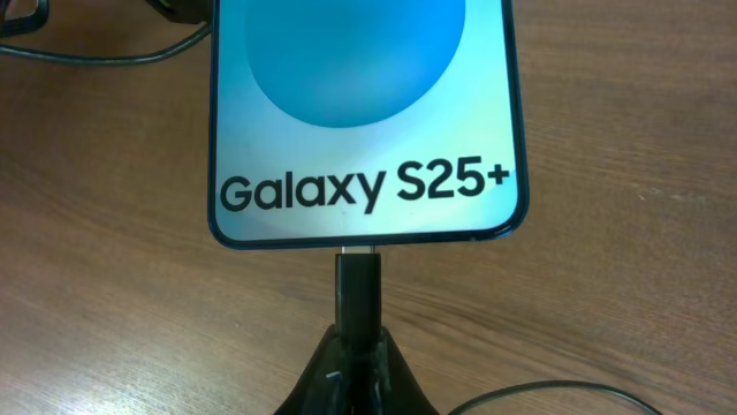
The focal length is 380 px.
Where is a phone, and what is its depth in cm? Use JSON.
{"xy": [366, 140], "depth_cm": 8.9}
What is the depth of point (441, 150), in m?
0.084
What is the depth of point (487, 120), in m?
0.083
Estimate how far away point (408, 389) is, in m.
0.062
